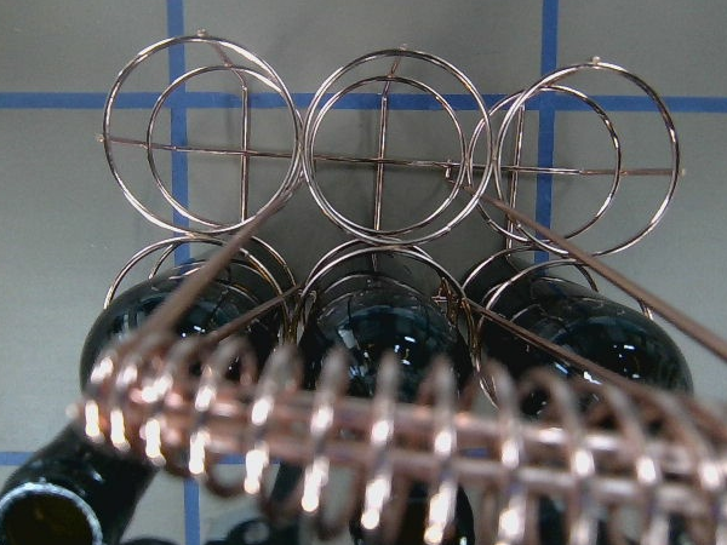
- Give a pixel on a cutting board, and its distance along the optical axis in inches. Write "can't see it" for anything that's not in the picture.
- can't see it
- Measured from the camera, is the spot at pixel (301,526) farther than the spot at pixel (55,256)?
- no
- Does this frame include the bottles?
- yes
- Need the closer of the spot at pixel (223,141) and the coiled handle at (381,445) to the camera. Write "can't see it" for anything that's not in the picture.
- the coiled handle at (381,445)
